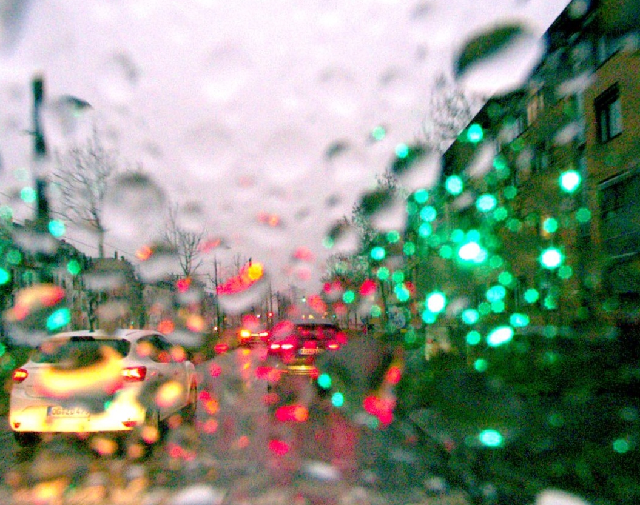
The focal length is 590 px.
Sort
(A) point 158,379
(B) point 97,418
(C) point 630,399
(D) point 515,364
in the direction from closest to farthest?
1. (B) point 97,418
2. (A) point 158,379
3. (C) point 630,399
4. (D) point 515,364

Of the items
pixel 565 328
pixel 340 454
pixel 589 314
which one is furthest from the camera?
pixel 565 328

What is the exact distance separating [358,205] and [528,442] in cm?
2544

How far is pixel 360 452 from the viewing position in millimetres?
11011

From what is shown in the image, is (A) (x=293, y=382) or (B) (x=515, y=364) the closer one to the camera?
(A) (x=293, y=382)

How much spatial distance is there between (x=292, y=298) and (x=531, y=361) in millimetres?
8006

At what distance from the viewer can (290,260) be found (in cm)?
1166

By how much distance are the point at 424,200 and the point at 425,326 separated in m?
3.21

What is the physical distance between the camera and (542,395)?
10009 millimetres

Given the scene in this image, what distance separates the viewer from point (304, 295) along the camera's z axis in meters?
11.7

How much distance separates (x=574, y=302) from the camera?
27.8m

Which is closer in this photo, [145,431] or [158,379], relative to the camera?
[145,431]

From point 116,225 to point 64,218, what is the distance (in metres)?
1.51

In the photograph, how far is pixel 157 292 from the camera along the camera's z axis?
226 ft

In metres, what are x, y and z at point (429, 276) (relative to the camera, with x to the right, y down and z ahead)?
(2.79, 0.65, 15.43)

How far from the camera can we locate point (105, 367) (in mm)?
6463

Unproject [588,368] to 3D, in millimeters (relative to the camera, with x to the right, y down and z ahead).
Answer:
(6084, 2655, 13483)

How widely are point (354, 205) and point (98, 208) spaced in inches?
642

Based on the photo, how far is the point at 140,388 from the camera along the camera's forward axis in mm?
6666

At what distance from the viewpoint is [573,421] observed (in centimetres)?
792

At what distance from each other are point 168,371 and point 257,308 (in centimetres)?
356

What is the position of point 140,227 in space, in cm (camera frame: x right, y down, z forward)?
(-562, -73, 1824)
